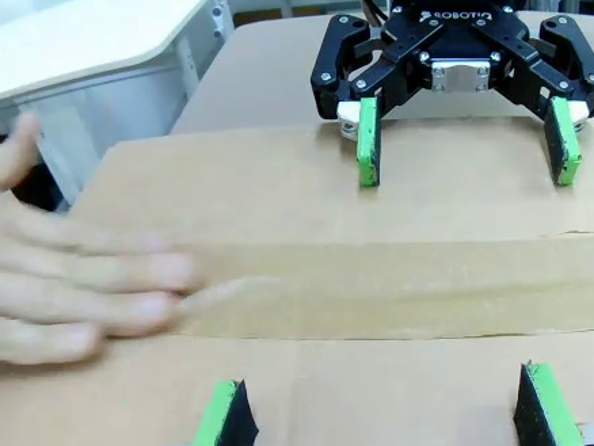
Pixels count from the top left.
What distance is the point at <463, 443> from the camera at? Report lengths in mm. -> 122 mm
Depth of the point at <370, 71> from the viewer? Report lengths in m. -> 0.230 m
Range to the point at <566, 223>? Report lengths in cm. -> 18.9 cm
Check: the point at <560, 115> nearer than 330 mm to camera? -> yes
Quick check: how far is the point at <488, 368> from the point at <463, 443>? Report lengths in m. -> 0.027 m
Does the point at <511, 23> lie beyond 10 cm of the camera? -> yes
